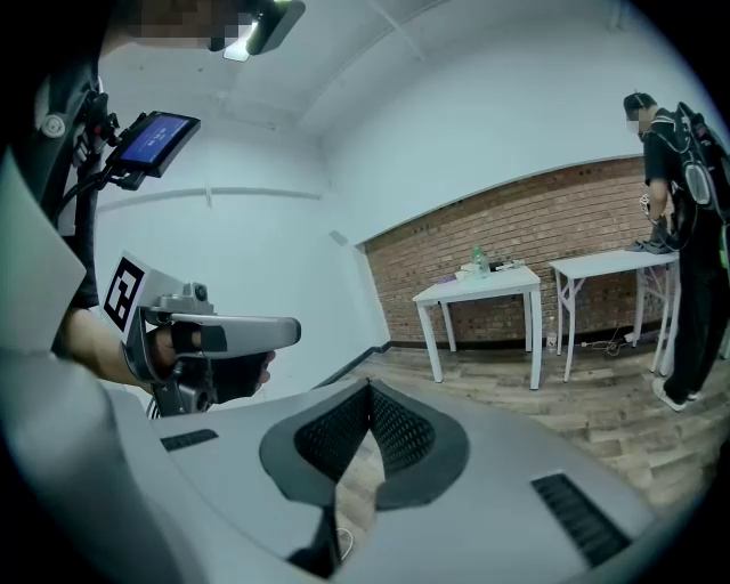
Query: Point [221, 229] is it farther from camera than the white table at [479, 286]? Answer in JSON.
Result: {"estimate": true}
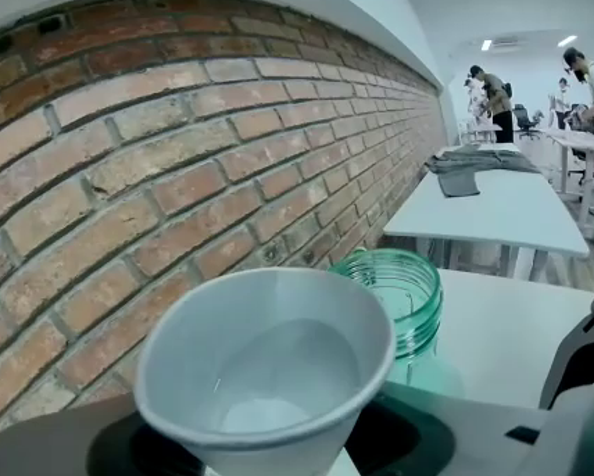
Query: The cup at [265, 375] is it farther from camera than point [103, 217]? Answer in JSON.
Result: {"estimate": false}
